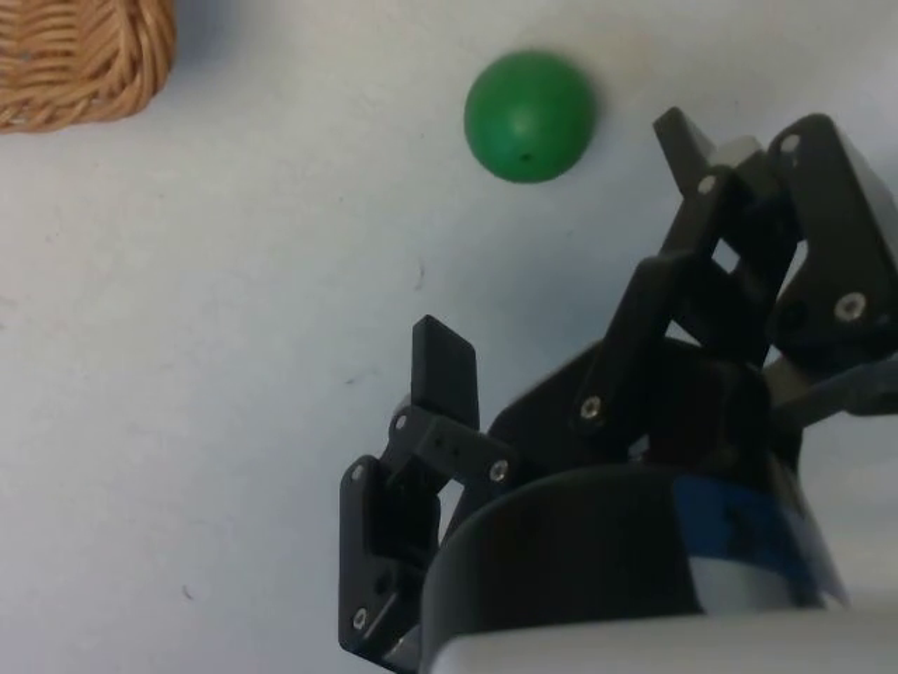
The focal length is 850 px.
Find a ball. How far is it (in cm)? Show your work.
Location: (528, 115)
Edges: (531, 49), (531, 183)
Size in pixels = 183 - 49 = 134 px
True size ≈ 4.3 cm
Distance from the camera = focal length · true size / size in pixels = 850 · 4.3 / 134 = 27.3 cm
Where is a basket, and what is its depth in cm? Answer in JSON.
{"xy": [83, 55], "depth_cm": 25.2}
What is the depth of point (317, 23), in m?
0.29
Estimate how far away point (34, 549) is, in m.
0.52
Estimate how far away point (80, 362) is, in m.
0.41
